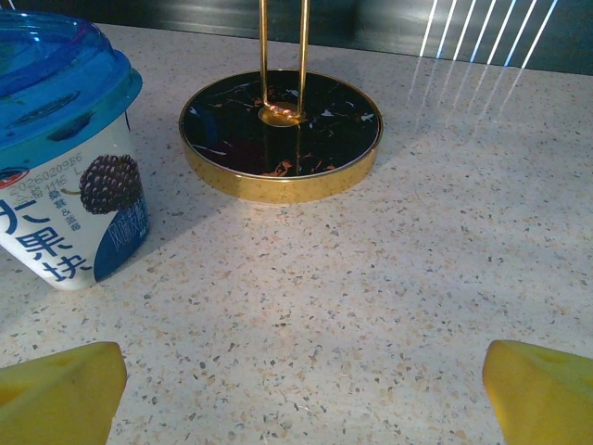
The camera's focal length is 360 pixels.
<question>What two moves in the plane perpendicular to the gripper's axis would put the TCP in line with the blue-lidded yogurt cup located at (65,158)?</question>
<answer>3.6 in left, 1.4 in up</answer>
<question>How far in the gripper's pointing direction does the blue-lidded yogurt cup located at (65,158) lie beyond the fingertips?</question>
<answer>approximately 2.6 in</answer>
